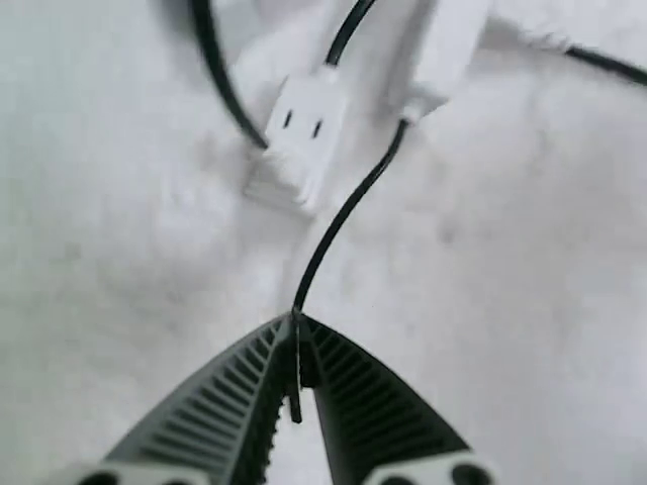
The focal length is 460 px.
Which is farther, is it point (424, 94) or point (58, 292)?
point (58, 292)

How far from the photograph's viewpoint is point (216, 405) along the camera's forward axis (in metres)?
0.090

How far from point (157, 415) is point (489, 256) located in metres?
0.144

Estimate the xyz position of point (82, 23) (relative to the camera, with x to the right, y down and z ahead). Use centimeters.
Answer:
(-10.5, -9.5, 19.9)

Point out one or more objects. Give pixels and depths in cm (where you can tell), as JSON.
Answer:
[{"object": "white socket", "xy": [304, 132], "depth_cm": 17.2}, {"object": "thin black cable", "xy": [344, 216]}]

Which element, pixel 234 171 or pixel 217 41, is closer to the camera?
pixel 217 41

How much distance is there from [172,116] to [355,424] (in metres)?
0.157

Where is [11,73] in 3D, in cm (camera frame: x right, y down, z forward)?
(-13.9, -7.5, 20.2)

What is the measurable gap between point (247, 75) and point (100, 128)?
0.068 m

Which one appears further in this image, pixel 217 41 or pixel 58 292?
pixel 58 292

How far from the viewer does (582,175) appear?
0.606 ft

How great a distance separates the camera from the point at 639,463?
0.184 meters

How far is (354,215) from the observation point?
7.56 inches

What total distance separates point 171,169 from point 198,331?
7.1 centimetres

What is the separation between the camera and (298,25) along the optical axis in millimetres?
192

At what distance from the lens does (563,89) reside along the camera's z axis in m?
0.185

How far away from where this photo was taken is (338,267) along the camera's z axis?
193 millimetres

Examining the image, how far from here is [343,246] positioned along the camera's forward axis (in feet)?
0.632
